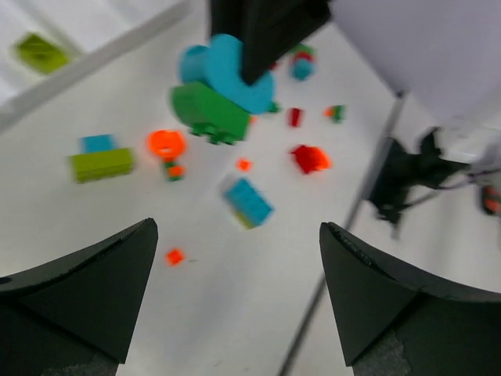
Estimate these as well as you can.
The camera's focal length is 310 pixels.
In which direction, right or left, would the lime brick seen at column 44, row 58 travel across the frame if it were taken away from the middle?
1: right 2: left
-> 2
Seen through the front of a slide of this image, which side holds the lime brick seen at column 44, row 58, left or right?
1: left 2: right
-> 1
